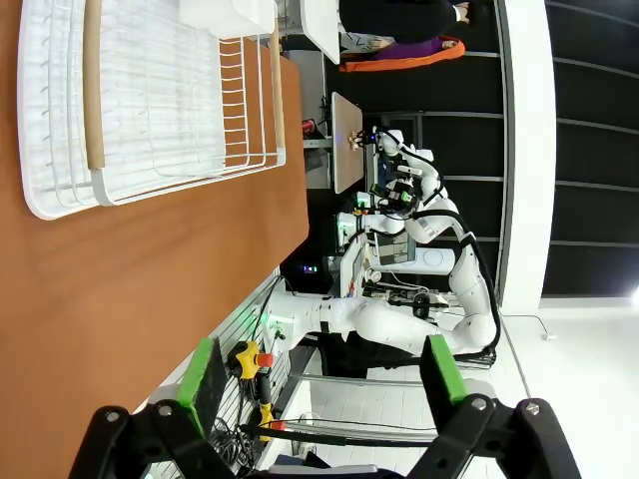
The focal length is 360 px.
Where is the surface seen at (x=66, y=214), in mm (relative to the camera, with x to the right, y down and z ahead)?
(-265, -32, 314)

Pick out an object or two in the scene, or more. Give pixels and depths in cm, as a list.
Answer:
- rack (141, 100): 44.1 cm

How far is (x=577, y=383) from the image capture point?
2.245 meters

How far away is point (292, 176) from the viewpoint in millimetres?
1087

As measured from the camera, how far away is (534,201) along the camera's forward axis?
2.877 m

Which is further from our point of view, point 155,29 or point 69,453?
point 155,29

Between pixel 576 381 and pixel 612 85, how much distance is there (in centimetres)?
272.5

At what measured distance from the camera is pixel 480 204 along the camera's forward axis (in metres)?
3.152

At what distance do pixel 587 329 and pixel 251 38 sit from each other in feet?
12.019

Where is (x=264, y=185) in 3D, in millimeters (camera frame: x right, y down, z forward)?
(-135, -147, 875)

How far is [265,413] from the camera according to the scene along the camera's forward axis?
97.0cm

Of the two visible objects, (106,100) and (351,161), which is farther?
(351,161)

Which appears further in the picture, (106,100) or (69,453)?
(106,100)

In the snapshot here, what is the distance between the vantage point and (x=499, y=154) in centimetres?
295.0

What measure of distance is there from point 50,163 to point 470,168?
129.11 inches

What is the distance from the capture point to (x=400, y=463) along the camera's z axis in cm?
179.4

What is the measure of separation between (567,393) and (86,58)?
10.455 feet

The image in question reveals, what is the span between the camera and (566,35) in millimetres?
2341
